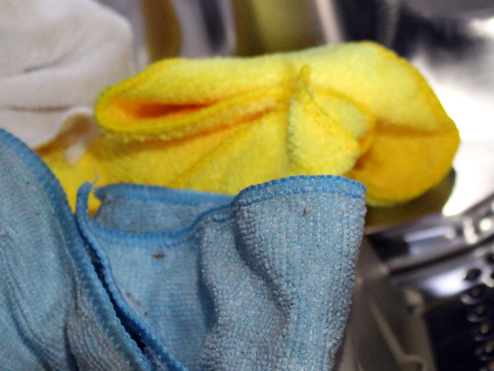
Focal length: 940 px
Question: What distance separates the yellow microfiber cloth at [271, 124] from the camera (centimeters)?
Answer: approx. 38.1 centimeters

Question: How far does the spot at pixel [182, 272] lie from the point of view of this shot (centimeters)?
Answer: approx. 34.8 centimeters

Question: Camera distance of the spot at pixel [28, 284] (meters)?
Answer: approx. 0.342 meters

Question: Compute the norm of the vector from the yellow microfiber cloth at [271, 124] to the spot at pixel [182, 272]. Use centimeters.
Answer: approx. 7.4 centimeters

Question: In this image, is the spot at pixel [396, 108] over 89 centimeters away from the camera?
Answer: no

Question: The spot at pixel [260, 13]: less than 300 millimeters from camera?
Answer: no

